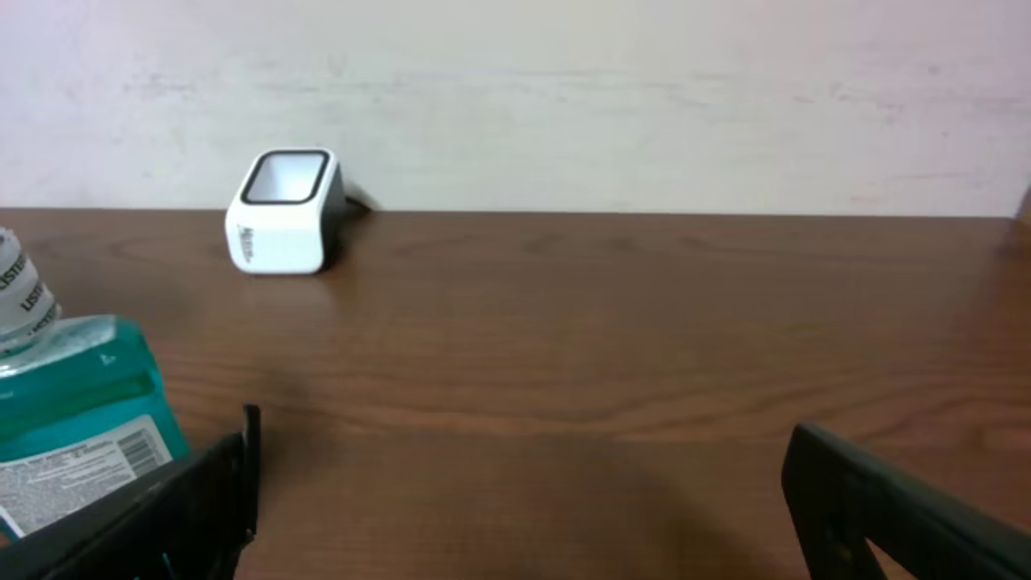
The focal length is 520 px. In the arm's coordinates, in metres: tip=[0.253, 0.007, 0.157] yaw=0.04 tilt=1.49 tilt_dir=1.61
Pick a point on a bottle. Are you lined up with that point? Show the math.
Bottle: pixel (73, 421)
Spot straight below the gripper: below the image
Gap right in the image: about -0.164 m
Gap up in the image: about 0.076 m
Image right, in the arm's axes = (cos(yaw), sin(yaw)) = (cos(0.04), sin(0.04)) = (0.999, 0.040)
Image up, in the arm's axes = (-sin(yaw), cos(yaw)) = (-0.040, 0.999)
Move = gap right * image right + gap up * image up = -0.164 * (0.999, 0.040) + 0.076 * (-0.040, 0.999) = (-0.167, 0.069) m
Target = tip + move = (0.253, 0.007) + (-0.167, 0.069) = (0.086, 0.076) m
Distance to move = sqrt((-0.167)^2 + 0.069^2) = 0.181 m
Lined up (within 0.02 m)? 0.181 >= 0.02, so no
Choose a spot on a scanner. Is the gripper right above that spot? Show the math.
Scanner: pixel (284, 210)
Spot straight below the gripper: below the image
Gap right in the image: about -0.206 m
Gap up in the image: about 0.370 m
Image right, in the arm's axes = (cos(yaw), sin(yaw)) = (cos(0.04), sin(0.04)) = (0.999, 0.040)
Image up, in the arm's axes = (-sin(yaw), cos(yaw)) = (-0.040, 0.999)
Move = gap right * image right + gap up * image up = -0.206 * (0.999, 0.040) + 0.370 * (-0.040, 0.999) = (-0.221, 0.361) m
Target = tip + move = (0.253, 0.007) + (-0.221, 0.361) = (0.032, 0.368) m
Distance to move = sqrt((-0.221)^2 + 0.361^2) = 0.423 m
Lined up (within 0.02 m)? 0.423 >= 0.02, so no
